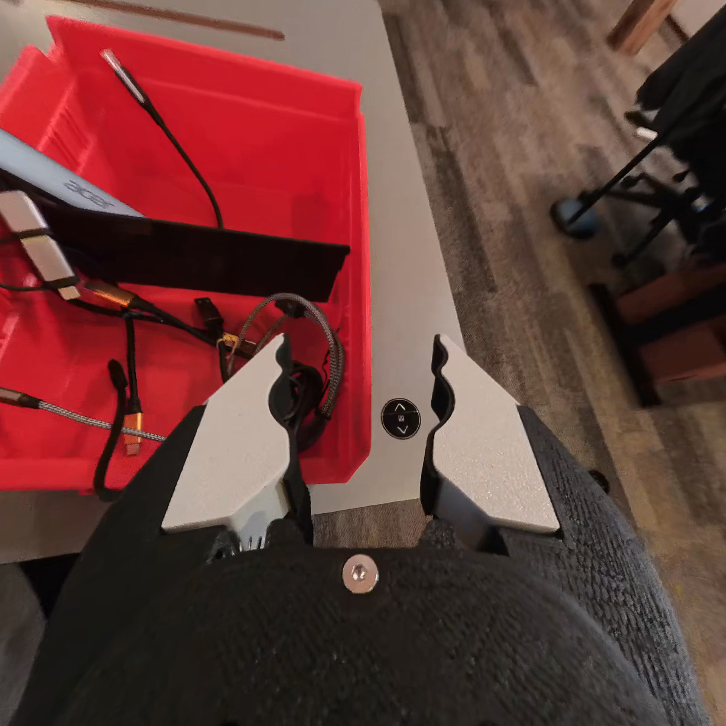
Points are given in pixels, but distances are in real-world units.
The spot at (213, 613) lies at a distance from the spot at (517, 280) of about 149cm.
From the viewpoint of this photo, the spot at (213, 613) is 5cm away.
Of the spot at (504, 293) and the spot at (191, 73), the one farther from the camera is the spot at (504, 293).
The camera is separated from the spot at (68, 402) by 21cm.
The spot at (68, 402) lies at a distance from the spot at (713, 155) of about 195cm.
Relative to the camera, the spot at (517, 280) sits at a depth of 131cm.
